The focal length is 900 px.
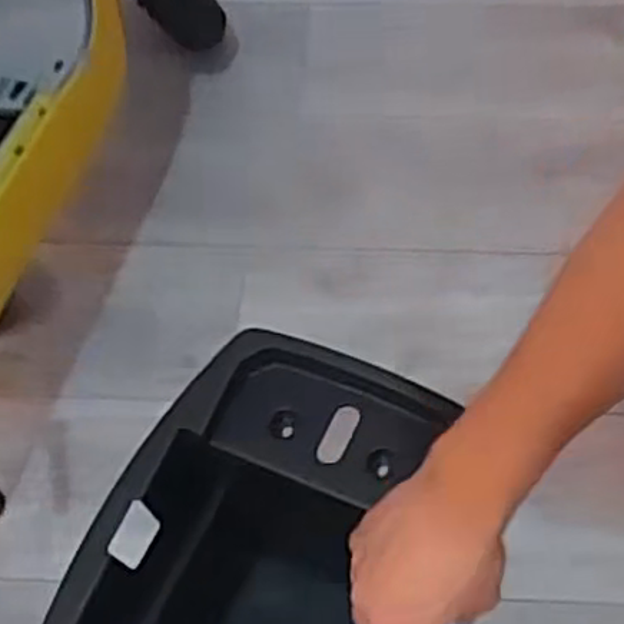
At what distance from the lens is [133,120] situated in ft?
3.730

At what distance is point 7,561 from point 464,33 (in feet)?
2.815

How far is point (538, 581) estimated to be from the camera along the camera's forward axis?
2.734 feet

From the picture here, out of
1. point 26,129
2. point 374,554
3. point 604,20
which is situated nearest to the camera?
point 374,554

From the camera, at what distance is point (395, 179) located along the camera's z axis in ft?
3.674

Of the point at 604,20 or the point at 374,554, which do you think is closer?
the point at 374,554

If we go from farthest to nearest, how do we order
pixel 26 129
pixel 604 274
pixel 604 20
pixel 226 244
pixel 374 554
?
pixel 604 20 → pixel 226 244 → pixel 26 129 → pixel 374 554 → pixel 604 274

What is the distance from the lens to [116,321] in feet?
3.420

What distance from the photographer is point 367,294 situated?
1.025m

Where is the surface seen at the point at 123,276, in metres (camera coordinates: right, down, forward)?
(-0.213, -0.038, 1.072)

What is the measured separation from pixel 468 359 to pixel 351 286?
6.41 inches

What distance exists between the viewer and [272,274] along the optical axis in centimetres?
104.8

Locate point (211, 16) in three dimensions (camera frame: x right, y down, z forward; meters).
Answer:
(-0.116, -0.349, 1.125)

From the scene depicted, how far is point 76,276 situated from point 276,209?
247 millimetres

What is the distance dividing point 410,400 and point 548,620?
377mm

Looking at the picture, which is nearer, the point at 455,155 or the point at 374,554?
the point at 374,554

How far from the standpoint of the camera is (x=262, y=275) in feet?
3.436

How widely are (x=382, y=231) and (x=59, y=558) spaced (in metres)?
0.506

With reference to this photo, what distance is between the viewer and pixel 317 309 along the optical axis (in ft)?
3.318

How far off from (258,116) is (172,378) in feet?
1.204

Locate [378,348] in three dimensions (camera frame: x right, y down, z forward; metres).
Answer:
(0.074, 0.040, 0.979)

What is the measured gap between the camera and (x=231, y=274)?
1.069 metres

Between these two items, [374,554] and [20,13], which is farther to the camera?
[20,13]
